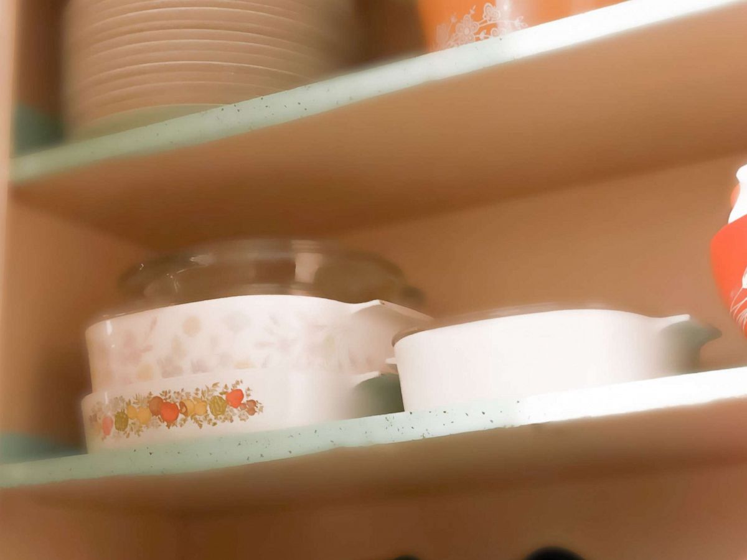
Q: Please estimate how far the white ceramic dish located at x=245, y=337 lies from the glass casserole lid located at x=266, y=274. I need it in centimeters. Return JSON.
A: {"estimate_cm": 7.9}
Q: Figure out the length of the white ceramic dish located at x=245, y=337. I need it in centimeters. Return JSON.
A: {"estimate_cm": 23.8}
Q: What depth would a depth sensor at the camera report for the glass casserole lid located at x=266, y=274? I need it in centimeters. Return JSON.
A: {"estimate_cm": 109.4}
Q: how long is the glass casserole lid located at x=266, y=274 actually, not in the image
I need it in centimeters. Return JSON.
A: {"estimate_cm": 20.7}
